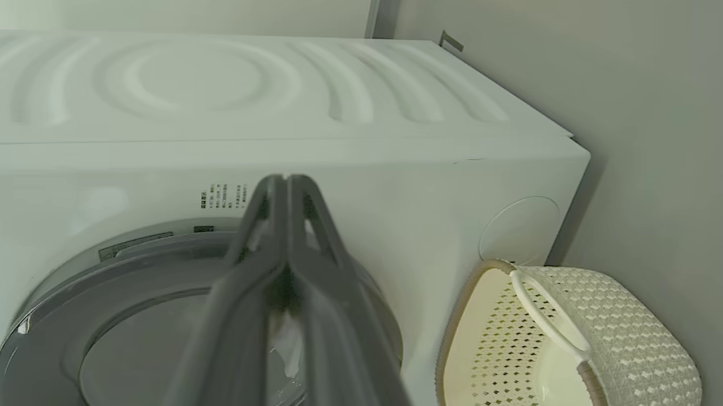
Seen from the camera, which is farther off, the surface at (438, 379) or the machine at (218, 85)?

It's the surface at (438, 379).

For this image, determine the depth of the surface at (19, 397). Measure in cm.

It's roughly 48.9 centimeters from the lens.

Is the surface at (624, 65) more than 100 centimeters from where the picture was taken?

no

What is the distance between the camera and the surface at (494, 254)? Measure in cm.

About 64.9 centimeters.

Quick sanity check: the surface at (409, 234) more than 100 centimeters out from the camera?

no

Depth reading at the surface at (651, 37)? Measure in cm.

Roughly 58.2 centimeters.

